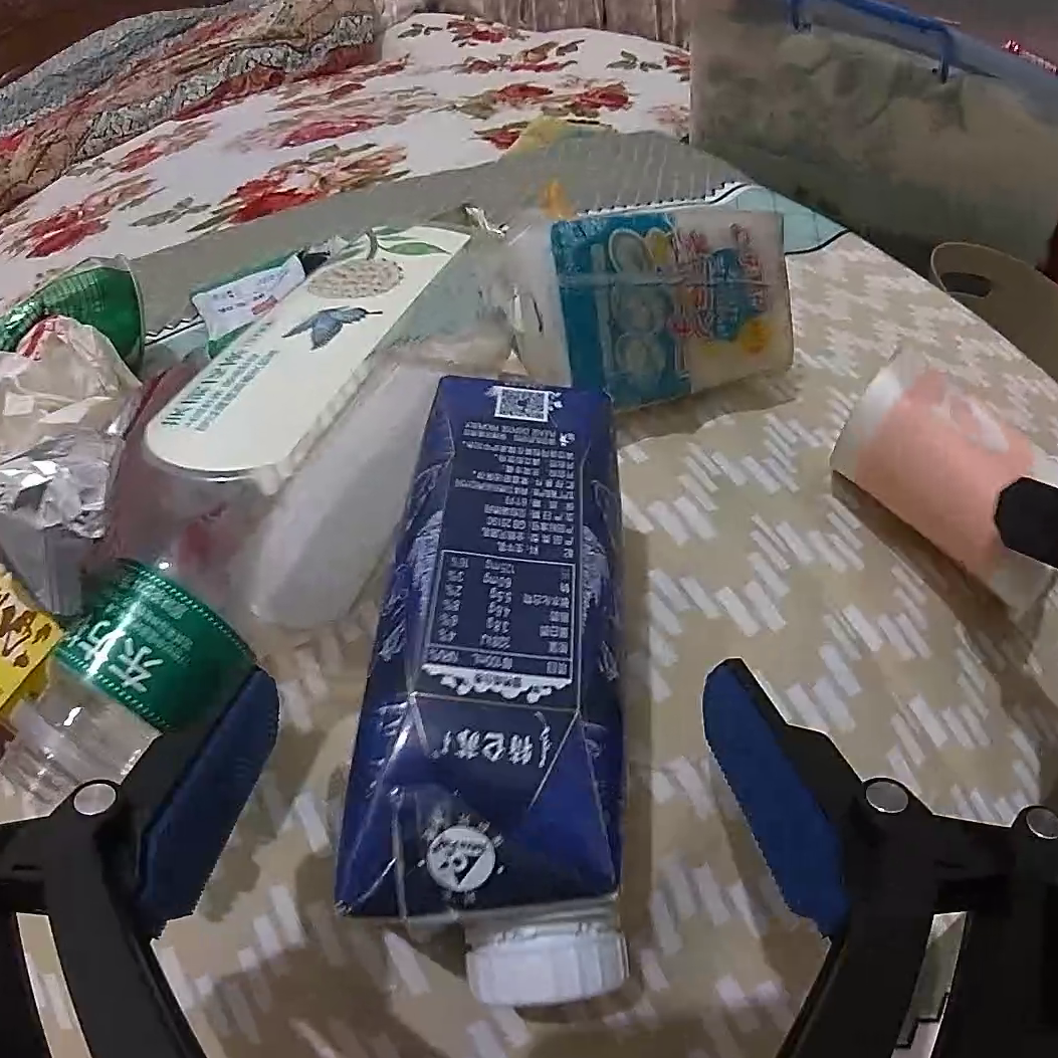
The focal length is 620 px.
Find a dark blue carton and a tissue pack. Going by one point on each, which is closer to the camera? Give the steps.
Dark blue carton: pixel (491, 644), depth ≈ 10.5 cm
Tissue pack: pixel (670, 302), depth ≈ 18.4 cm
Depths: 10.5 < 18.4
Closer to the camera: dark blue carton
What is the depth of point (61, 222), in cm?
67.0
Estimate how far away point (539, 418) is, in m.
0.140
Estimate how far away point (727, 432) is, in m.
0.209
